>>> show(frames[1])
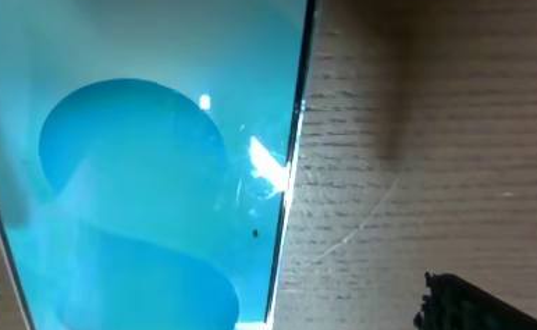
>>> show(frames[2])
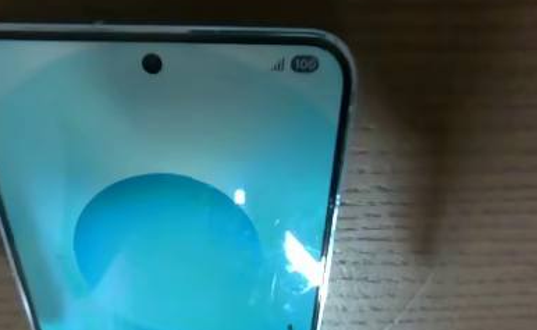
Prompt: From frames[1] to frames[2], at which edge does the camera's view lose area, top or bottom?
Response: bottom

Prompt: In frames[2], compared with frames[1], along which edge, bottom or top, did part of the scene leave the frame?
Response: bottom

